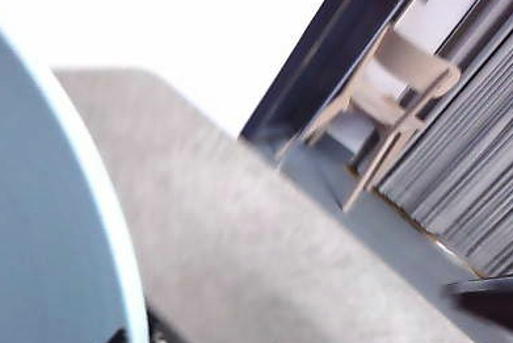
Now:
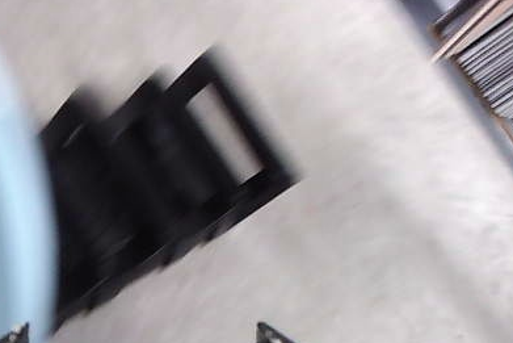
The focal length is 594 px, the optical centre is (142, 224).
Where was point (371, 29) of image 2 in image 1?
[266, 197]
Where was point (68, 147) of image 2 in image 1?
out of view
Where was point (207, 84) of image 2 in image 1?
hidden
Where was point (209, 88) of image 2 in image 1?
hidden
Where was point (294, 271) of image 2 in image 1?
out of view
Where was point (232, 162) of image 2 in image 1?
out of view
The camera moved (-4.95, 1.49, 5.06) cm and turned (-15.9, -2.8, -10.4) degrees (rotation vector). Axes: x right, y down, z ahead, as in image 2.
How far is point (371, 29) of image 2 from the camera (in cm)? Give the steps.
Match in image 1: (266, 197)
Lens distortion: small
Without the rotation = (266, 197) rotated by (15.9, 2.8, 10.4) degrees = (322, 53)
Shift in x = 322 - 371 = -49 px
Pixels from centre = 322 - 142 = 180 px
Depth = (focal length * move right - pixels from centre * move ahead) / shift = (594 * (-4.95) - 180 * 5.06) / (-49) = (-2940.3 - 910.8) / (-49) = -3851.1 / (-49) = 78.6 cm
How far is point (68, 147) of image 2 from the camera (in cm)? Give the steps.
Match in image 1: out of view, so can't triangulate
Depth ≈ 36.6 cm
